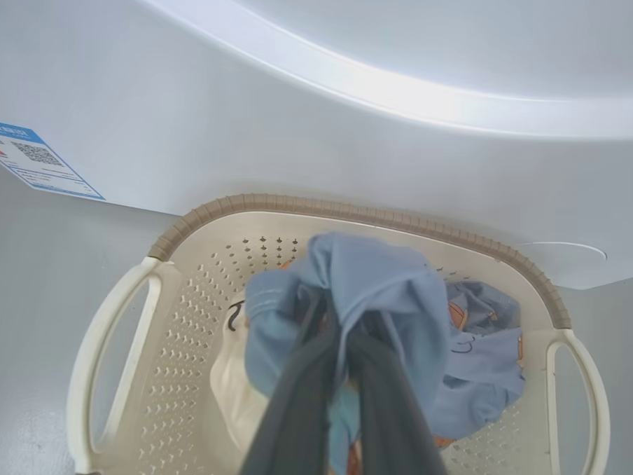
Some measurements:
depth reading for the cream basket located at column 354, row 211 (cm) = 24
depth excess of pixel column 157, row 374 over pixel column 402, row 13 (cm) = 10
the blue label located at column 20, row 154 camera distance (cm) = 26
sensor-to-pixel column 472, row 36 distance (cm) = 13
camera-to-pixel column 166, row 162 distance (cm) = 24
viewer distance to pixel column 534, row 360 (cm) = 23
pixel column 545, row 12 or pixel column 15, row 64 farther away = pixel column 15, row 64
